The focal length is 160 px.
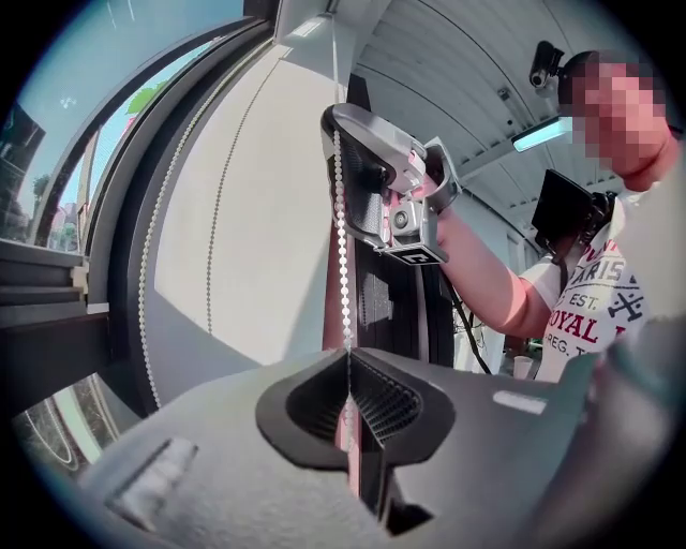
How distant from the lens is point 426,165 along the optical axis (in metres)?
0.155

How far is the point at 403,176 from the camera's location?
0.479 ft

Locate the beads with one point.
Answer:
(341, 232)

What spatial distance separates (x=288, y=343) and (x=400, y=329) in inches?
12.67

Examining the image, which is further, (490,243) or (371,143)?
(490,243)

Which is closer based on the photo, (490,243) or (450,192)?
(450,192)

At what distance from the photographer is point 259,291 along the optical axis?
0.189 metres

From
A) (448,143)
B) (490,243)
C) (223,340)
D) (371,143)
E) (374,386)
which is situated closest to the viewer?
(374,386)

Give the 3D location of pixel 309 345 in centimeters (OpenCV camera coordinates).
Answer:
(-4.5, 9.7, 20.0)

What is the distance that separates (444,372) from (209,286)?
250 millimetres

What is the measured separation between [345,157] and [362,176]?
0.028m

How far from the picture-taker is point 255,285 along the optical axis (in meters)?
0.189

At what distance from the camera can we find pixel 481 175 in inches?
72.41

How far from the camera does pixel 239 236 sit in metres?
0.186

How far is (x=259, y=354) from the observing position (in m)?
0.178

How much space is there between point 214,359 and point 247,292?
9.9 cm

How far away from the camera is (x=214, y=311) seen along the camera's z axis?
0.170 m

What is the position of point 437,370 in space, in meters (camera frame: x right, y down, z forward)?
(0.045, 0.047, 0.064)
